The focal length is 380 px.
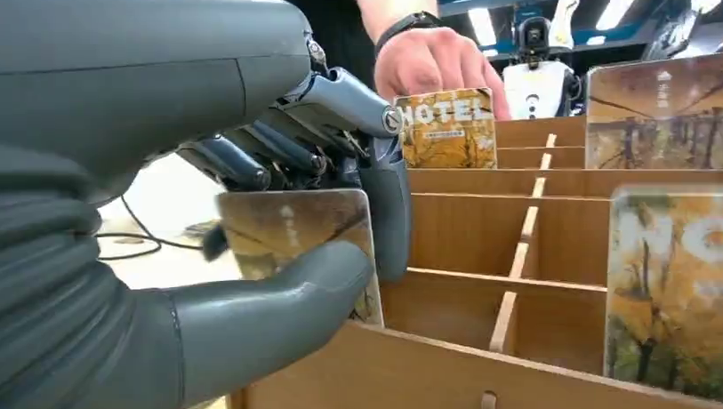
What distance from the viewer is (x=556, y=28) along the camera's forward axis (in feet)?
6.116

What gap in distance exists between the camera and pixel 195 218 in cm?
68.1

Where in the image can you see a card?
[296,227]

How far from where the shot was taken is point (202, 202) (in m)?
0.697

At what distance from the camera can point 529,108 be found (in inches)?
75.49

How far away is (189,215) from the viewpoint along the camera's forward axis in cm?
67.4
